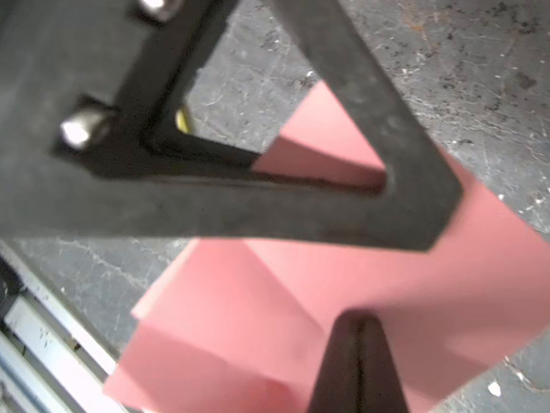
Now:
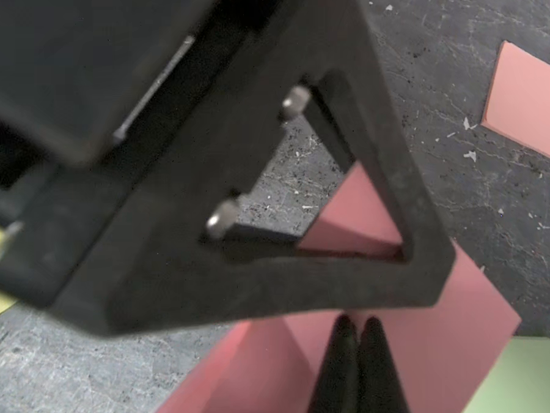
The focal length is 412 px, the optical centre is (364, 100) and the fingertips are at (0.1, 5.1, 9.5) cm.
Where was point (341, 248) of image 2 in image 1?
[302, 172]
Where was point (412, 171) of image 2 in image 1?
[376, 81]
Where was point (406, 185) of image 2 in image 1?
[367, 100]
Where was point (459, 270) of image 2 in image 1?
[475, 212]
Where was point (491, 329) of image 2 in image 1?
[536, 287]
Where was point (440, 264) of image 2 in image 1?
[431, 200]
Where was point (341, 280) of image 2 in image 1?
[276, 208]
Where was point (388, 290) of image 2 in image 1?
[349, 226]
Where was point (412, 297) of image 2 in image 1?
[387, 237]
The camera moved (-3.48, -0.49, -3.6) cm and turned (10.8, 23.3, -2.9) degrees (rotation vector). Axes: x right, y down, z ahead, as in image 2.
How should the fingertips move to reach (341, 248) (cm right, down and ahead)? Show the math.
Match in image 1: (302, 172)
Lens distortion: small
Corrected for the turn = (302, 172) rotated by (-10.8, -23.3, 2.9) degrees = (90, 268)
Parallax in x = 90 - 341 = -251 px
Pixels from centre = 90 - 364 = -274 px
Depth = (focal length * move right - pixels from centre * move ahead) / parallax = (412 * (-3.48) - (-274) * (-3.6)) / (-251) = (-1433.76 - 986.4) / (-251) = -2420.16 / (-251) = 9.6 cm
Right of the camera ≈ -0.5 cm
Down from the camera ≈ 3.2 cm
From the fingertips = (right, down, depth) - fingertips = (-0.5, 3.2, 9.6) - (0.1, 5.1, 9.5) = (-0.6, -1.9, 0.1) cm
Is that point where the fingertips would close? maybe
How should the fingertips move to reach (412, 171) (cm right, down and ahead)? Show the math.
Match in image 1: (376, 81)
Lens distortion: small
Corrected for the turn = (376, 81) rotated by (-10.8, -23.3, 2.9) degrees = (198, 158)
Parallax in x = 198 - 412 = -214 px
Pixels from centre = 198 - 364 = -166 px
Depth = (focal length * move right - pixels from centre * move ahead) / parallax = (412 * (-3.48) - (-166) * (-3.6)) / (-214) = (-1433.76 - 597.6) / (-214) = -2031.36 / (-214) = 9.5 cm
Right of the camera = (x - centre x) * depth / focal length = (412 - 364) * 9.5 / 412 = 1.1 cm
Down from the camera = (y - centre y) * depth / focal length = (171 - 100) * 9.5 / 412 = 1.6 cm
From the fingertips = (right, down, depth) - fingertips = (1.1, 1.6, 9.5) - (0.1, 5.1, 9.5) = (1.0, -3.5, 0.0) cm
Is that point where the fingertips would close? no
